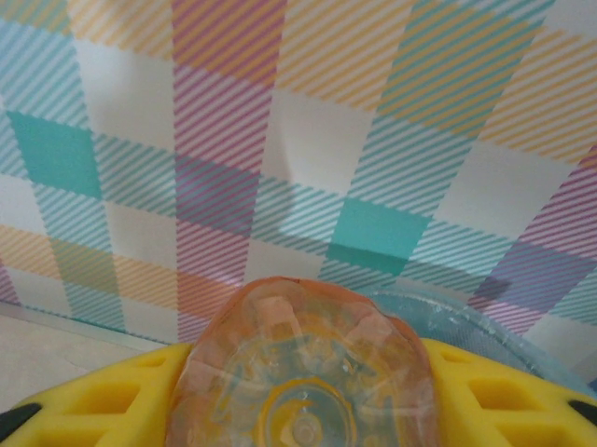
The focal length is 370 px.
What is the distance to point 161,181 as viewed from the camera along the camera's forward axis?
38.6cm

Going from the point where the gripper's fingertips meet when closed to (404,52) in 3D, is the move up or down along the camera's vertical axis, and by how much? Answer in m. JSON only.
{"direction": "up", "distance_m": 0.165}

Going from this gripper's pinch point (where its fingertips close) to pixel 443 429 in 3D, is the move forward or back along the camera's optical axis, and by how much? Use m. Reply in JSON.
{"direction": "back", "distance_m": 0.021}

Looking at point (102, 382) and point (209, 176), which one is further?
point (209, 176)

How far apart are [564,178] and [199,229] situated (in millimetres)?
362

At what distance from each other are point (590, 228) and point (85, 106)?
49.0cm

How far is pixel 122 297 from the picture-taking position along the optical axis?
530 mm

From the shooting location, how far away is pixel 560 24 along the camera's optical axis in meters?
0.248

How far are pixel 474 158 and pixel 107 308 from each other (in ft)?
1.746

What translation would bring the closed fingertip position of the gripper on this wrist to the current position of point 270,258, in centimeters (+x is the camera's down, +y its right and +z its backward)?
(0.4, -2.9, -33.9)

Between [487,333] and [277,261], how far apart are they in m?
0.229

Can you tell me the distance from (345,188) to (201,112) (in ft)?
0.498

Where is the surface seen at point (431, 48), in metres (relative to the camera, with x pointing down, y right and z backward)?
(-0.131, 0.102, -0.269)

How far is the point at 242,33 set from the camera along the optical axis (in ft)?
0.930

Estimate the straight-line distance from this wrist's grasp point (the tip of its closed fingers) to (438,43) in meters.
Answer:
0.263

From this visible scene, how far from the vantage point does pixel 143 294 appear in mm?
517

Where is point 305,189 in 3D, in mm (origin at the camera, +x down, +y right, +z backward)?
(-35, 11, -364)

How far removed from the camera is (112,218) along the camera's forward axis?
17.06 inches

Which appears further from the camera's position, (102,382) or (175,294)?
(175,294)

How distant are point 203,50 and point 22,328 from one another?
511 millimetres

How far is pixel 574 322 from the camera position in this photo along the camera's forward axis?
0.420m

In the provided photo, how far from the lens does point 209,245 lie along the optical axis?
1.425 ft

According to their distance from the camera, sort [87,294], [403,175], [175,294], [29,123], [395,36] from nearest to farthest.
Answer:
[395,36] < [403,175] < [29,123] < [175,294] < [87,294]

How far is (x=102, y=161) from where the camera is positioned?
1.256 feet

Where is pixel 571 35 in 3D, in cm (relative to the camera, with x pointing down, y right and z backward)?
(-13.1, 19.1, -25.1)

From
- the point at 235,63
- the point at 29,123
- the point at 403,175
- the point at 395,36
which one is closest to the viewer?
the point at 395,36

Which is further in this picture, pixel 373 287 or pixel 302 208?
pixel 373 287
